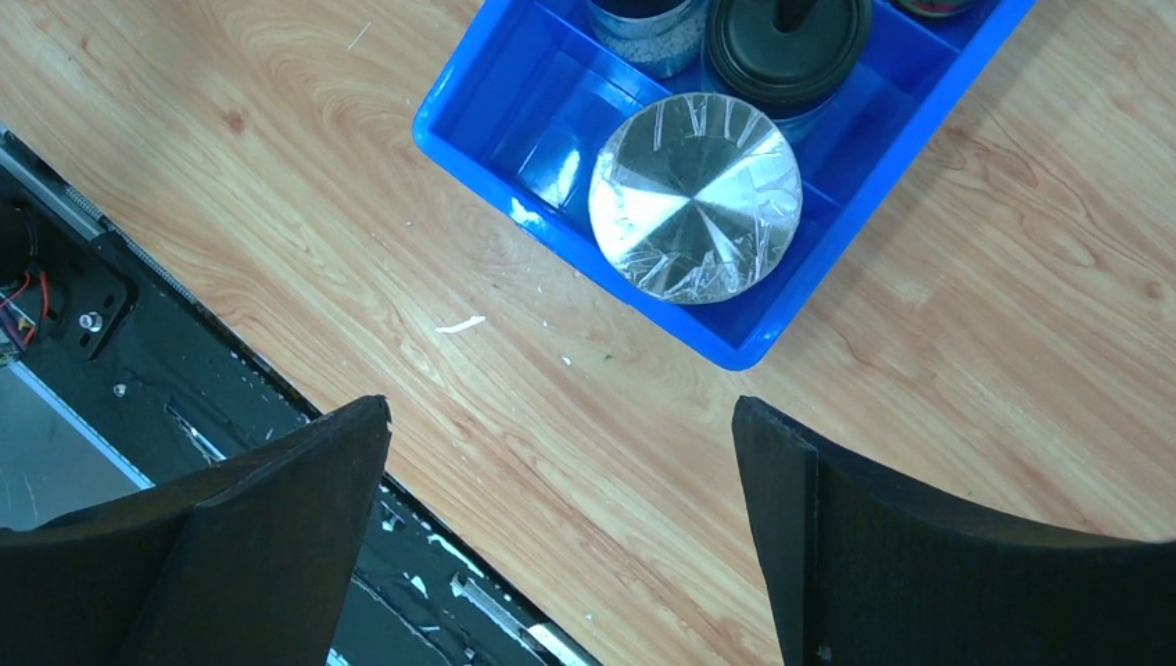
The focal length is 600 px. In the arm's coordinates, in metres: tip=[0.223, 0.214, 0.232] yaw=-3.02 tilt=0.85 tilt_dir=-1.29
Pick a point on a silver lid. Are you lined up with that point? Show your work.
Silver lid: at (696, 174)
Spot straight below the gripper: (634, 353)
Offset right in the picture ≈ 0.034 m
Offset up in the picture ≈ 0.068 m
Picture right, in the arm's axes = (cos(yaw), sin(yaw)) = (cos(-3.02), sin(-3.02)) = (-0.993, -0.121)
Picture up, in the arm's axes = (-sin(yaw), cos(yaw)) = (0.121, -0.993)
Move = offset right × picture right + offset up × picture up = 0.034 × (-0.993, -0.121) + 0.068 × (0.121, -0.993) = (-0.026, -0.072) m
Goal = tip + move = (0.223, 0.214) + (-0.026, -0.072) = (0.197, 0.142) m
Distance to move = √((-0.026)² + (-0.072)²) = 0.077 m
Lined up (within 0.02 m)? 0.077 ≥ 0.02, so no
